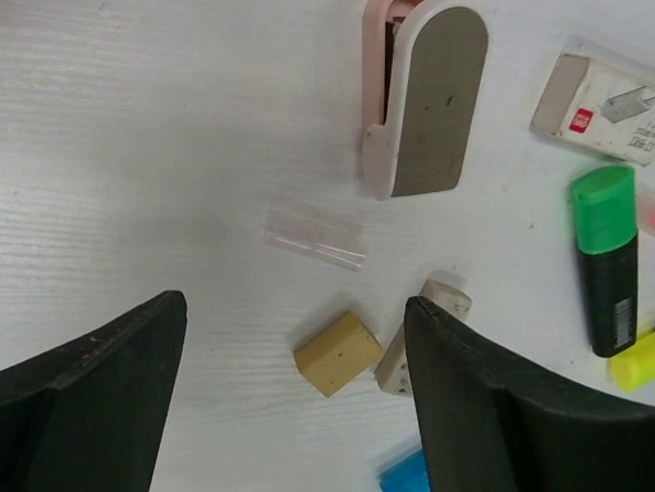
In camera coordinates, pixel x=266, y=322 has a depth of 0.202 meters.
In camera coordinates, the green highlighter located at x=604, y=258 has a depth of 0.223 meters.
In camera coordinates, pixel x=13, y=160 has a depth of 0.150 meters.
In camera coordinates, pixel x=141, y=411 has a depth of 0.112 meters.
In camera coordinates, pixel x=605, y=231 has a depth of 0.216 meters.
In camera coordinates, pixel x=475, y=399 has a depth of 0.085 meters.
